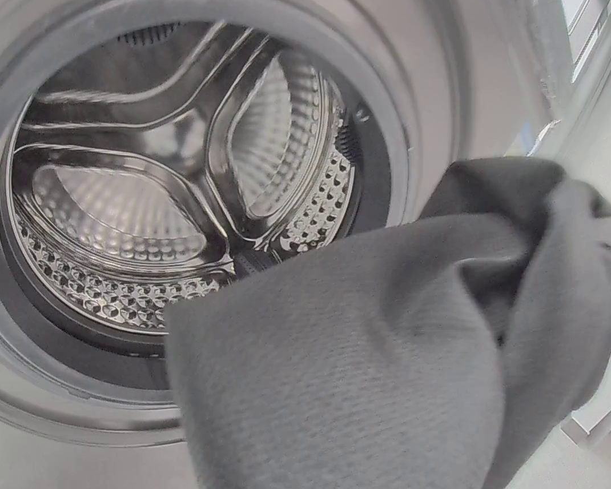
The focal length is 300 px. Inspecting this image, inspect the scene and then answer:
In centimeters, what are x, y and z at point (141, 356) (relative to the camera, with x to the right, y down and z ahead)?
(-16.5, 11.0, 27.1)

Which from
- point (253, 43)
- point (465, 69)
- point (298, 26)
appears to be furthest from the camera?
point (253, 43)

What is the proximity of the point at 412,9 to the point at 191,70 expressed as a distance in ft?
1.009

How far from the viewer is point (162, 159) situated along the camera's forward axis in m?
0.402

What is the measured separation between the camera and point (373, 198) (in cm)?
25.2

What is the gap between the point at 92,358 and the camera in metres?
0.219

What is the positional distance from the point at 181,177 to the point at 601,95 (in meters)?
2.754

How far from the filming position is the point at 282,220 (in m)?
0.571

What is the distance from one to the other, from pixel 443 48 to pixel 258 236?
0.462 metres

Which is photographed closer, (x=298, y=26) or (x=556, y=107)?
(x=298, y=26)

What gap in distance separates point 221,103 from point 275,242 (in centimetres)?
27.2

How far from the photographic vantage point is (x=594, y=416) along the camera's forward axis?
98.7cm

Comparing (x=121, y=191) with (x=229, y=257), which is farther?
(x=229, y=257)

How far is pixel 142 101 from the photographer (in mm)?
341

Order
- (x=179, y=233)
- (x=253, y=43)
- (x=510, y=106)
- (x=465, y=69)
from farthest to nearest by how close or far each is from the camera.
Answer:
(x=179, y=233)
(x=253, y=43)
(x=510, y=106)
(x=465, y=69)

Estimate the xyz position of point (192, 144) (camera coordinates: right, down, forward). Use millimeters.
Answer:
(-164, -141, 407)

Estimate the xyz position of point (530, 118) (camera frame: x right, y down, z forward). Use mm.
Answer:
(243, -142, 252)

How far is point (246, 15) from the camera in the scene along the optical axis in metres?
0.114

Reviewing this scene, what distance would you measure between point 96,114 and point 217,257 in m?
0.308

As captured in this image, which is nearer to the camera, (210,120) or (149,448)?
(149,448)

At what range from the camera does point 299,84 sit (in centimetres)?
43.7

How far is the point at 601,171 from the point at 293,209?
2.332 meters

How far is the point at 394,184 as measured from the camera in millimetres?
221
